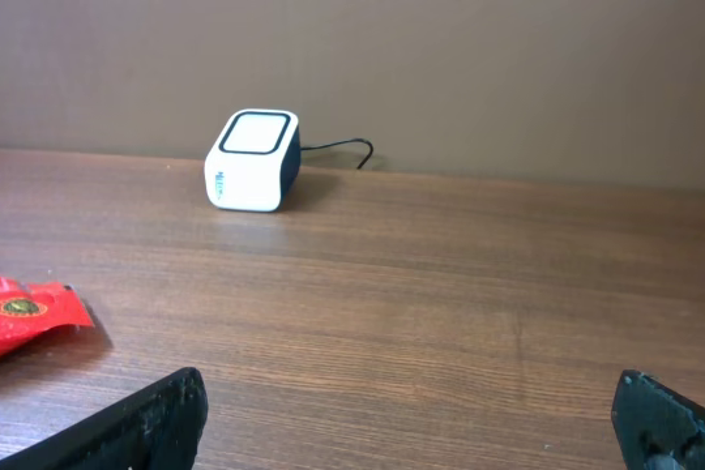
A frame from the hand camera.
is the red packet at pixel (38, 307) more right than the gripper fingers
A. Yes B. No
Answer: B.
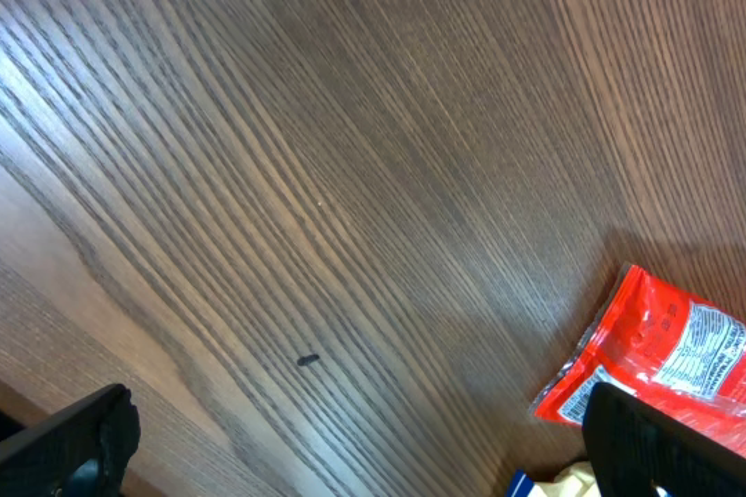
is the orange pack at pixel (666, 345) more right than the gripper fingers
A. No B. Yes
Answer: B.
